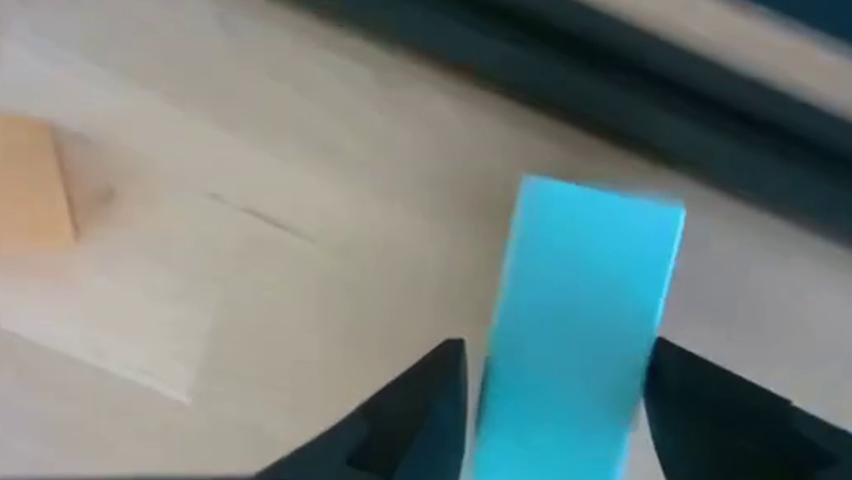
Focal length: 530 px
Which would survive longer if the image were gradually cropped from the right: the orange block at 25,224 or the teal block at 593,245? The orange block.
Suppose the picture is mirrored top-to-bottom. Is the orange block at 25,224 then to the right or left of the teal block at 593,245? Left.
